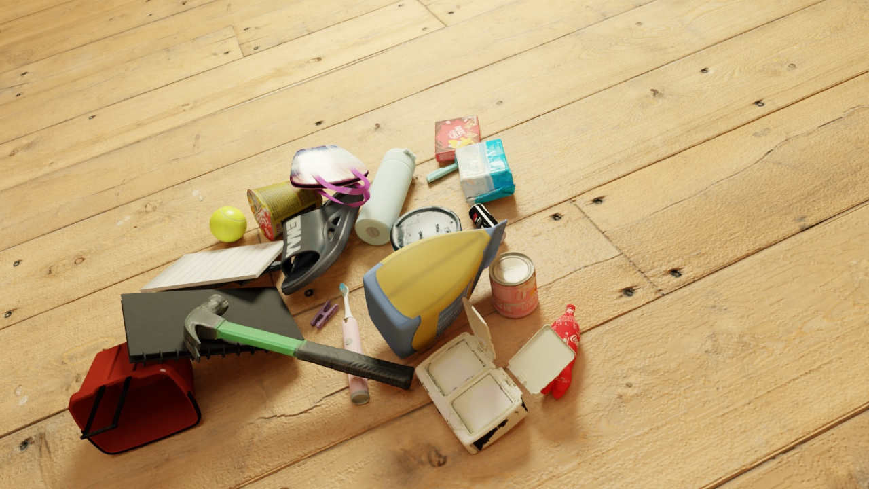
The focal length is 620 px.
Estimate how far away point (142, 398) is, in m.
0.778
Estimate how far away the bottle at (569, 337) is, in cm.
83.3
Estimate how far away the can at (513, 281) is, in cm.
90.3
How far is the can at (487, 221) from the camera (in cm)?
103.7
